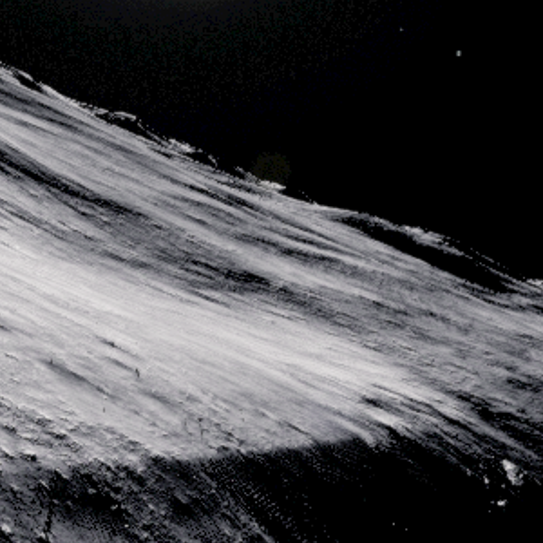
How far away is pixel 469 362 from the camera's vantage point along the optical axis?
48.7 meters

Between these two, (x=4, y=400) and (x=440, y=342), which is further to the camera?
(x=440, y=342)

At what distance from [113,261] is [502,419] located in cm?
2595

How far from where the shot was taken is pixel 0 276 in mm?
13768

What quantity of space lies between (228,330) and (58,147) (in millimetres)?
57241

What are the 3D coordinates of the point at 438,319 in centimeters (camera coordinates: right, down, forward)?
(1953, 566, 6634)

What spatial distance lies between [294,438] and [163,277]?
25029 millimetres

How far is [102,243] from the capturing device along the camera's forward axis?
38.1 metres

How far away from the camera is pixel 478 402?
37.2 meters

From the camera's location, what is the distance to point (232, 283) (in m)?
43.9

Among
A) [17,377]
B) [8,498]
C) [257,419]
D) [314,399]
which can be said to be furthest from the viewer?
[314,399]

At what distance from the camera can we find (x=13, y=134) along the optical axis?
6185 cm

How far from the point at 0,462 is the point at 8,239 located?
22.1 m

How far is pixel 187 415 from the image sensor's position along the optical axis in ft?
33.0

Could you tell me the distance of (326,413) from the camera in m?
17.1

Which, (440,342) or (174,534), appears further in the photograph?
(440,342)

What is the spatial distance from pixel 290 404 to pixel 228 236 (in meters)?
53.4

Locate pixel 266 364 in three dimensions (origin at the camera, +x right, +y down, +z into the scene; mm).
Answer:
(-123, 3364, 20715)

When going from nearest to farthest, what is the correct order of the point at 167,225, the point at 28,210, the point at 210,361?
the point at 210,361 → the point at 28,210 → the point at 167,225

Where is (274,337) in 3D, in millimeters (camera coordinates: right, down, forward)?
(204, 3598, 31132)

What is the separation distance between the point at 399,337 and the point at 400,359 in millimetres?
7876

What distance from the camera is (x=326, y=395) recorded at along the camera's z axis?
2004 cm

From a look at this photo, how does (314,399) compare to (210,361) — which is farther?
(314,399)
